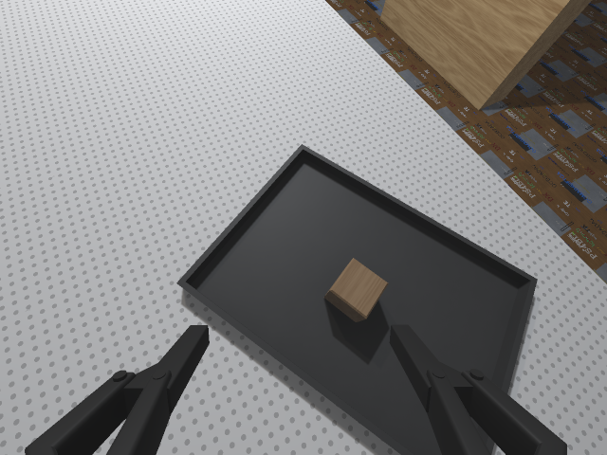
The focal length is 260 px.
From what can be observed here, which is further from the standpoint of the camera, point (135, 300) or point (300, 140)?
point (300, 140)

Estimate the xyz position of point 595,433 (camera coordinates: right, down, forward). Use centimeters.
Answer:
(24.5, 17.3, 22.0)

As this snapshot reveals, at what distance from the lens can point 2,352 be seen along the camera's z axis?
214 mm

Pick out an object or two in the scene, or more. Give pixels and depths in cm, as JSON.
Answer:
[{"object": "cube", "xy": [356, 291], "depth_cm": 21.6}, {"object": "tray", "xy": [400, 245], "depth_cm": 27.5}]

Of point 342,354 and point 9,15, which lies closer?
point 342,354

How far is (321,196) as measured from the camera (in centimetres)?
29.3

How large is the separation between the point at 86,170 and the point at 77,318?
0.161m

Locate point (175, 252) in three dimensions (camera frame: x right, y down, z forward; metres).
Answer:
(-0.126, 0.025, 0.258)

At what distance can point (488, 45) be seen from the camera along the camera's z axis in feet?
4.005

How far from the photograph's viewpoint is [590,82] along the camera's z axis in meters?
1.561

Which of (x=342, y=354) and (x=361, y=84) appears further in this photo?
(x=361, y=84)

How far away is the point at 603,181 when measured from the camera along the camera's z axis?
1.247m

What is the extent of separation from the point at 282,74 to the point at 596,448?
51.2cm

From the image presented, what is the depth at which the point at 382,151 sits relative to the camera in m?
0.331

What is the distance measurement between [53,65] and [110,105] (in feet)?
0.374

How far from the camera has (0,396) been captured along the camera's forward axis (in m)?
0.202

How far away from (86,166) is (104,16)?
0.287m

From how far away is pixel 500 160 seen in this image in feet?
4.114
